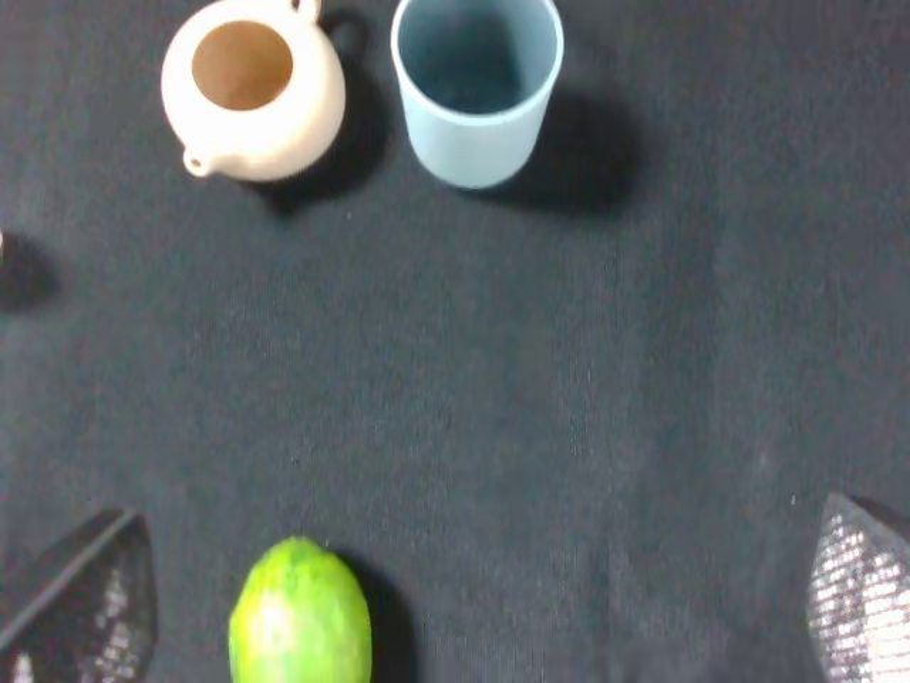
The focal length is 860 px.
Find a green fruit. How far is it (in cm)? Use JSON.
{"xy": [300, 613], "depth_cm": 37.4}
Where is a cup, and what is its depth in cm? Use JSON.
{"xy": [477, 88], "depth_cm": 46.2}
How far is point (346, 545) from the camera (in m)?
0.433
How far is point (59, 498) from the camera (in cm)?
43.4
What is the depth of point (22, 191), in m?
0.458
